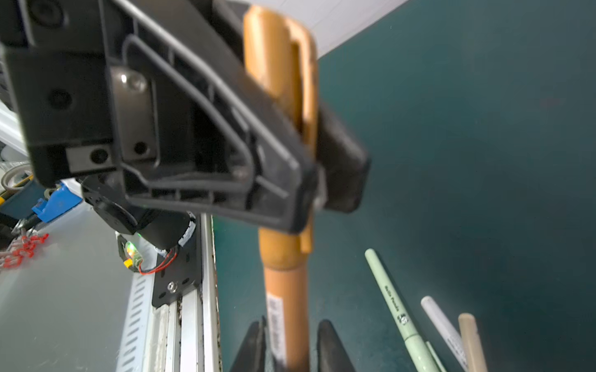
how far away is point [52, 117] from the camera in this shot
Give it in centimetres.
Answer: about 8.8 cm
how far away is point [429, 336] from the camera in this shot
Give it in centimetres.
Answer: about 21.8 cm
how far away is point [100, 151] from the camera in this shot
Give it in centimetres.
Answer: about 10.7 cm
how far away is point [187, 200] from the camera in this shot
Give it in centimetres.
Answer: about 8.5 cm
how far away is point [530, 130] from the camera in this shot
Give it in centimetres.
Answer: about 29.2 cm
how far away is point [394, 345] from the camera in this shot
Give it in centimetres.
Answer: about 22.5 cm
